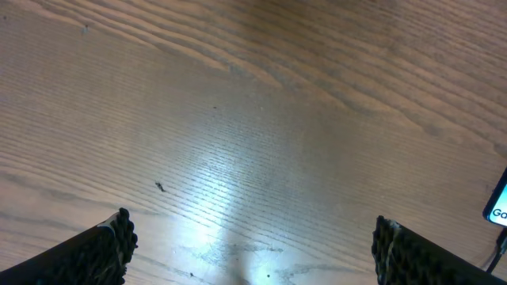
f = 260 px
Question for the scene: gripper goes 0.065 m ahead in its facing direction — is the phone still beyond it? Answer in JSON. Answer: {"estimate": true}
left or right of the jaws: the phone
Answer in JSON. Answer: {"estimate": "right"}
